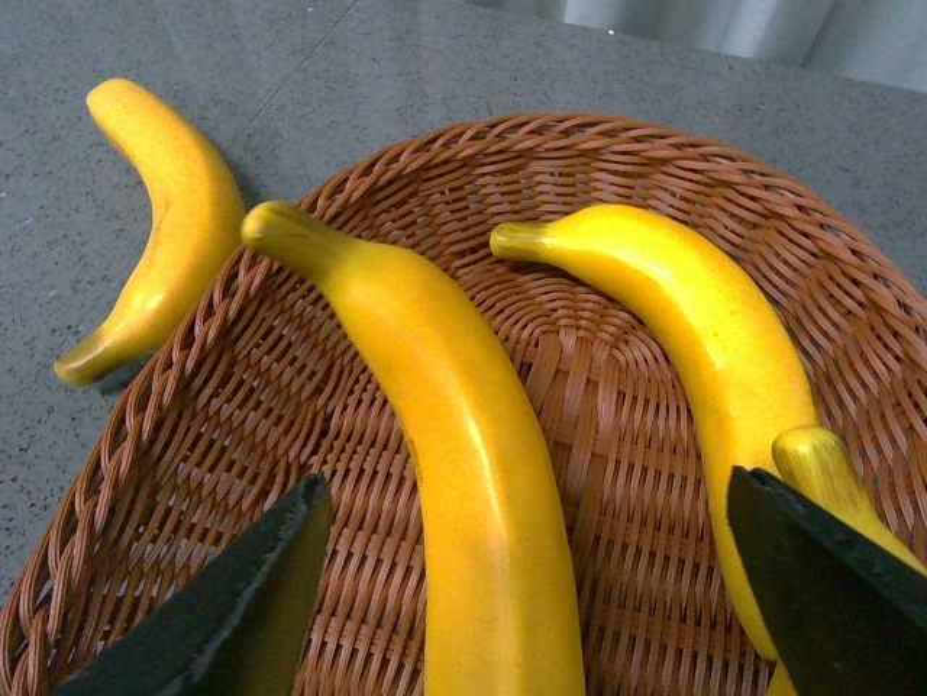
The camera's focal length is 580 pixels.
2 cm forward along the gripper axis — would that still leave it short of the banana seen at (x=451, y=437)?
yes
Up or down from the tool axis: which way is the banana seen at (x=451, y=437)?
down
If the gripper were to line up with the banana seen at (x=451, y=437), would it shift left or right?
left
